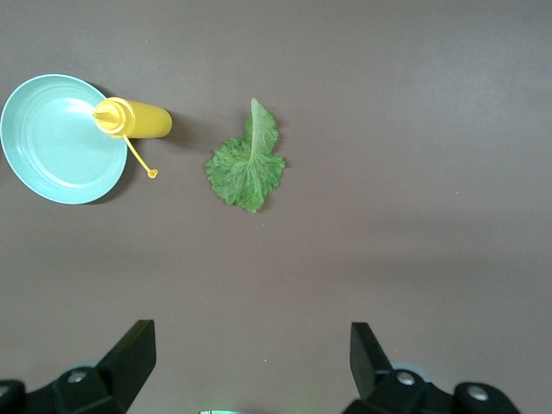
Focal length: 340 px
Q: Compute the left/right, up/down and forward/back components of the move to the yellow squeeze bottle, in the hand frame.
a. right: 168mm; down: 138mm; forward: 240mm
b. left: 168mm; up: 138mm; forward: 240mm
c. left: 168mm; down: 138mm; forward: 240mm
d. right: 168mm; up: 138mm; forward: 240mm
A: b
